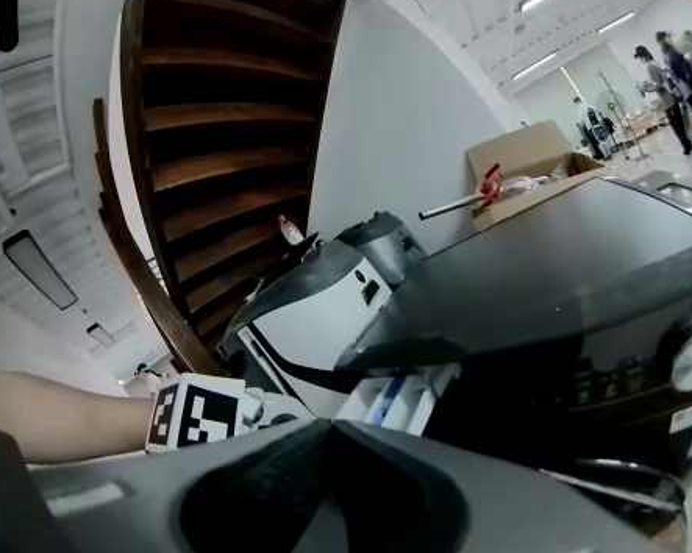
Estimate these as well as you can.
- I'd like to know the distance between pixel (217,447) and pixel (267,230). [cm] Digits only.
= 192.7
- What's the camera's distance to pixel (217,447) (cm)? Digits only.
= 6.3
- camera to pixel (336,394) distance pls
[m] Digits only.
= 0.678
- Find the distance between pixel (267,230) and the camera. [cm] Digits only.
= 184.5
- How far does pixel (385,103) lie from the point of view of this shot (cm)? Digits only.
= 145.4
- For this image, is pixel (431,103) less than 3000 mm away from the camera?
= Yes
